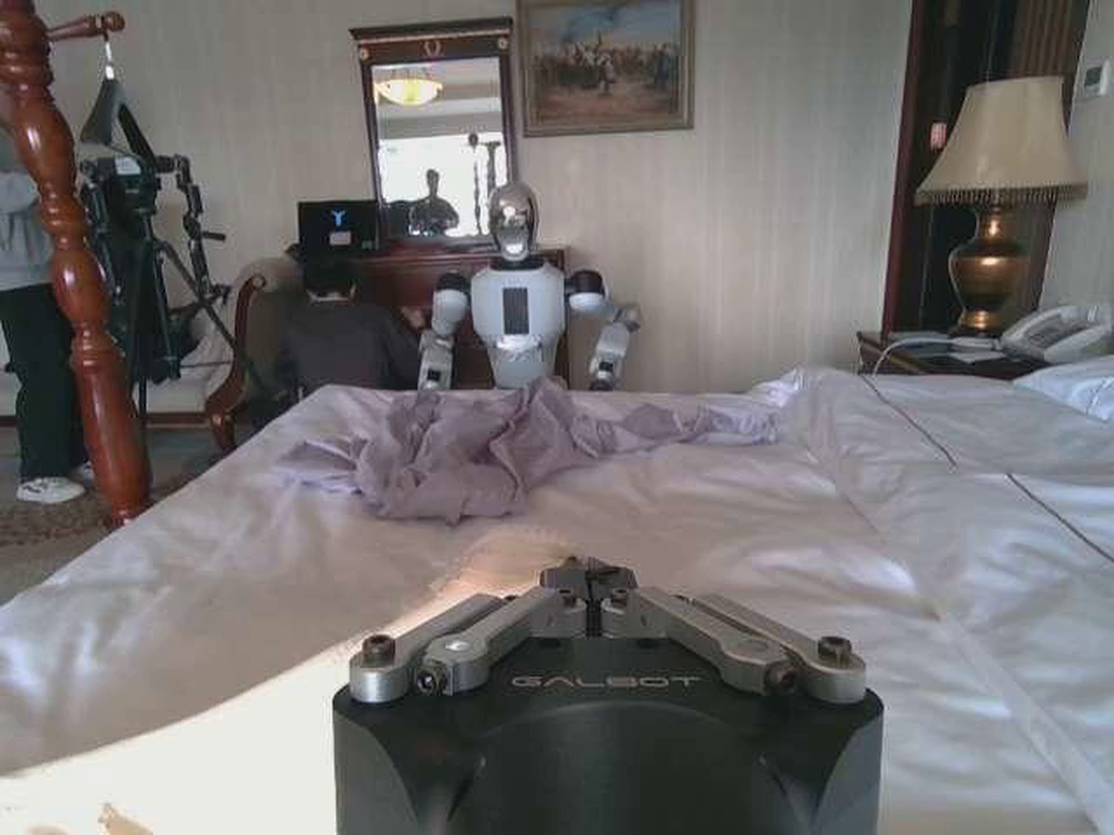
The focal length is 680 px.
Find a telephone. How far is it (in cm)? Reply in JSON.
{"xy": [1073, 331], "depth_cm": 177.3}
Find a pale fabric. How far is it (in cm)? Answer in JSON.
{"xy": [206, 604], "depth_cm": 73.3}
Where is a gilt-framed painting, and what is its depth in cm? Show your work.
Location: (604, 65)
Opposite edges: (523, 67), (691, 67)
Span in the image = 691 - 523 = 168 px
Actual span ≈ 78.2 cm
Distance = focal length · actual span / span in the image = 680 · 78.2 / 168 = 316.5 cm
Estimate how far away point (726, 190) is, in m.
3.284
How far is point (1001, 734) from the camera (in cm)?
52.6
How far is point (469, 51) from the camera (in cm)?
312.9
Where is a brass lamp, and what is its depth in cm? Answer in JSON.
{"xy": [1006, 155], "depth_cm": 188.3}
